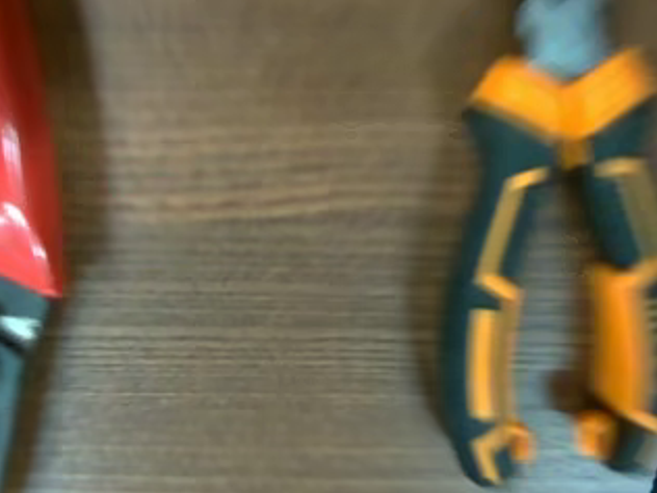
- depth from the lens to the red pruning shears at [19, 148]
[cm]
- It's about 14.7 cm away.
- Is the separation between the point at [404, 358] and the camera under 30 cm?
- Yes
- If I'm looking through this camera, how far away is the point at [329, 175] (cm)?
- Roughly 16.5 cm.
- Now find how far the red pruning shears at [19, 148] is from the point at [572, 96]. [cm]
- 12.1 cm or so.
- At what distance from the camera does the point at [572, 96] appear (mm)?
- Close to 146 mm.
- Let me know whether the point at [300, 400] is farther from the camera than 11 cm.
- Yes
